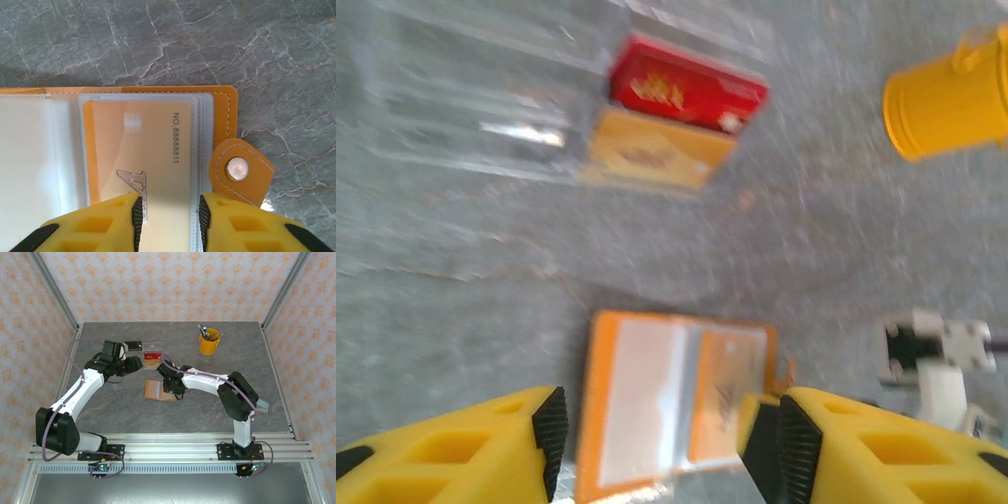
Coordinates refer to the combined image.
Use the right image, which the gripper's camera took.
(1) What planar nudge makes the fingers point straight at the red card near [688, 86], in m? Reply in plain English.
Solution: Lining up the fingers on the red card near [688, 86] means moving them 0.008 metres to the right and 0.056 metres up.
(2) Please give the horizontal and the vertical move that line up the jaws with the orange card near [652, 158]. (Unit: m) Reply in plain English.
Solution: In the wrist camera view, aligning the jaws with the orange card near [652, 158] takes a move of 0.012 metres to the left and 0.016 metres up.
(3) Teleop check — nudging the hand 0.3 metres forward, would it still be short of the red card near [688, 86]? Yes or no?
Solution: no
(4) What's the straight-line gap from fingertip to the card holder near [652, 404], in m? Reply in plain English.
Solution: From the fingertips, the distance to the card holder near [652, 404] comes to 0.177 metres.
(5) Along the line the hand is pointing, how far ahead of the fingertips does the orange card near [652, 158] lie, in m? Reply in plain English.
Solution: Moving straight along its axis, the tool tip reaches the level of the orange card near [652, 158] after 0.175 metres.
